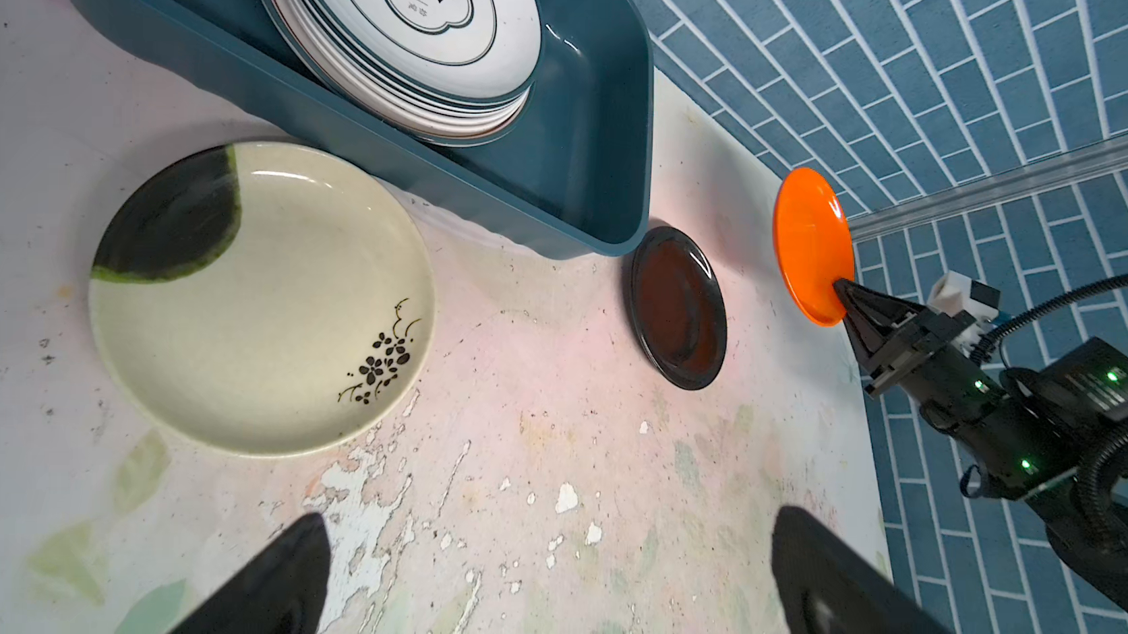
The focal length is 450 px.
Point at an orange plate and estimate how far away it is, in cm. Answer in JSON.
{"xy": [811, 228], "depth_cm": 47.4}
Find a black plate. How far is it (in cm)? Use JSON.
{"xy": [671, 287], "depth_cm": 45.6}
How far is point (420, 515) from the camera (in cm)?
26.1
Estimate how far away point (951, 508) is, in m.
0.67
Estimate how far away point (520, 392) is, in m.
0.32
